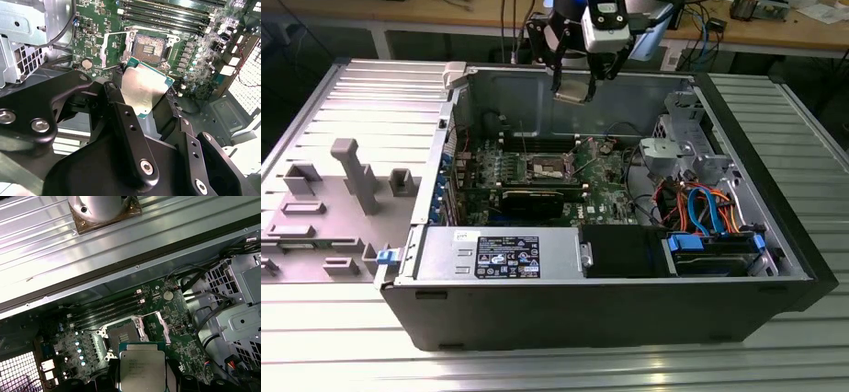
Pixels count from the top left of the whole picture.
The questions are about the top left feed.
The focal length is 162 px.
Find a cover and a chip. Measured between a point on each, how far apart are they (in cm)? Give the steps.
Cover: pixel (110, 49), depth: about 30.9 cm
Chip: pixel (145, 92), depth: about 14.7 cm
Difference in the image plane: about 9.9 cm
Depth difference = 30.9 - 14.7 = 16.2 cm
Total distance = sqrt(difference in the image plane^2 + depth difference^2) = sqrt(9.9^2 + 16.2^2) = 19.0 cm
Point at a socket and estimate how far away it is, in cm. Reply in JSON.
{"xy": [149, 46], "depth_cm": 29.9}
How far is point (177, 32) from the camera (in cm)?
28.6
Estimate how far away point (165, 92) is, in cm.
14.9
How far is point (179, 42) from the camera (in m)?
0.30
